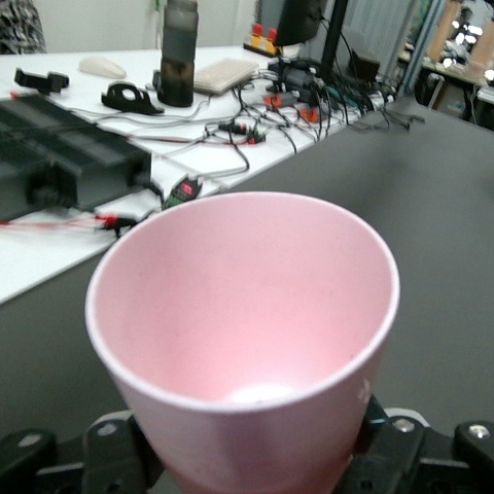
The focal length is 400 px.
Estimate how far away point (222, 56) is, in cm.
146.0
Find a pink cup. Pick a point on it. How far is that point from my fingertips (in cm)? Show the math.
Where the fingertips would meet: at (266, 402), depth ≈ 16.4 cm
Pink cup: at (241, 311), depth ≈ 14.8 cm
Forward = object depth - fingertip depth = 14.8 - 16.4 = -1.6 cm
Right of the fingertips ≈ -0.8 cm
Down from the fingertips ≈ -4.0 cm
Straight-line distance = √(forward² + right² + down²) = √((-1.6)² + (-0.8)² + (-4.0)²) = 4.4 cm
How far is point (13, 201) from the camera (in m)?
0.451
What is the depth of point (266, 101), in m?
1.074
